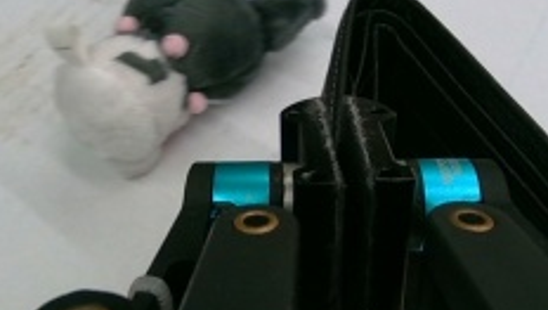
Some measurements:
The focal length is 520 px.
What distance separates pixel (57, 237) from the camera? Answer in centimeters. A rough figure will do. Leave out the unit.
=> 22
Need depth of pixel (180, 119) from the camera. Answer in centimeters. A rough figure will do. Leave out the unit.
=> 23
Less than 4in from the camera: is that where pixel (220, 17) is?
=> No
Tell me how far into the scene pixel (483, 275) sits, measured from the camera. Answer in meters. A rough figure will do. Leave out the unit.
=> 0.06
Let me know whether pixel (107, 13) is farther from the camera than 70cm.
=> No
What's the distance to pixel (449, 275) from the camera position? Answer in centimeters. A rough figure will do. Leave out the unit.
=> 7
